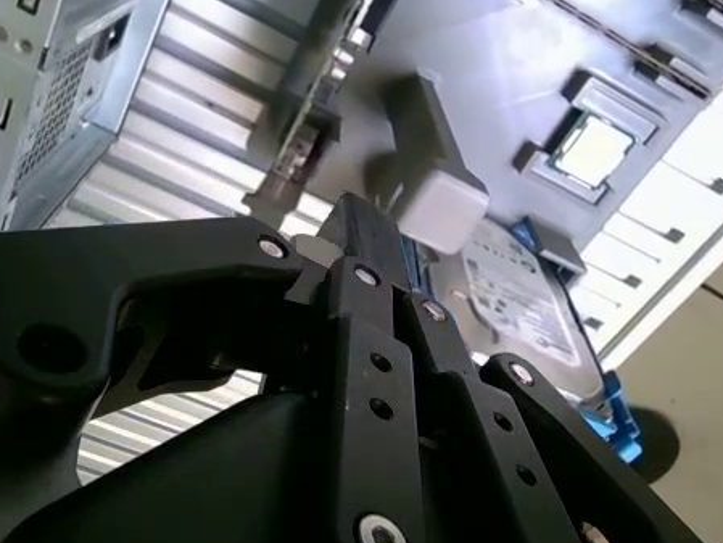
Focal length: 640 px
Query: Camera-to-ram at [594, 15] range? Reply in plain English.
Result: It's roughly 32.8 cm from the lens.
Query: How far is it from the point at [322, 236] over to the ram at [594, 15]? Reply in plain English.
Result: ~25.0 cm
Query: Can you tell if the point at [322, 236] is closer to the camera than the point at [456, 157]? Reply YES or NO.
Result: YES
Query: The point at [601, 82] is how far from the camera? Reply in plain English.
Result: The point at [601, 82] sits about 33.8 cm away.
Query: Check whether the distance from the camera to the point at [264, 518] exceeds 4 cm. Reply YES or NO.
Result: YES
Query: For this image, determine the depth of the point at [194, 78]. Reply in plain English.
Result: It's roughly 34.5 cm from the lens.
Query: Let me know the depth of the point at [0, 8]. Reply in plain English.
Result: It's about 16.5 cm away.
